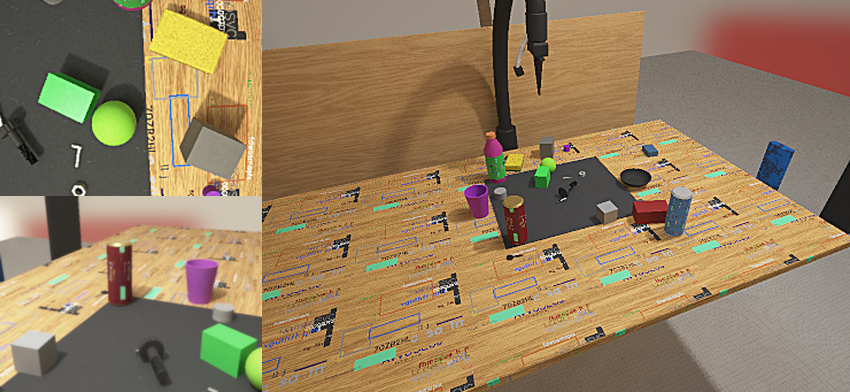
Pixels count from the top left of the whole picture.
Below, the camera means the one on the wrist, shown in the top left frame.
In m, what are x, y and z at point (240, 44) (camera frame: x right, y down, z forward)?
(0.152, -0.079, 0.324)

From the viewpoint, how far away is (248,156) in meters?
0.337

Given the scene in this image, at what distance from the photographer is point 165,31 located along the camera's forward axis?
0.306 m

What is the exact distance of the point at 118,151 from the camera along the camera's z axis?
34.9 centimetres

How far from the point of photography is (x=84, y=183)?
35.7 cm

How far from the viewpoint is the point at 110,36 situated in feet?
1.100

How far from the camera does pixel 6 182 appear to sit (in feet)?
1.210

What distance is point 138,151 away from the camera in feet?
1.137

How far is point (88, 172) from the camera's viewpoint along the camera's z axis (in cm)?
35.5

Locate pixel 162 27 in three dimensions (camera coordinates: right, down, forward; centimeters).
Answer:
(3.7, -8.9, 30.6)

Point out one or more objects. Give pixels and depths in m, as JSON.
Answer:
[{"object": "ball", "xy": [114, 123], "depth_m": 0.288}, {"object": "cylinder", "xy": [211, 195], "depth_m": 0.325}, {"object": "bolt", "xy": [17, 139], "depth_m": 0.333}, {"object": "sponge", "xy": [188, 41], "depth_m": 0.305}, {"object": "block", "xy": [69, 96], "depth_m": 0.300}, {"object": "nut", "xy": [77, 192], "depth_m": 0.354}]
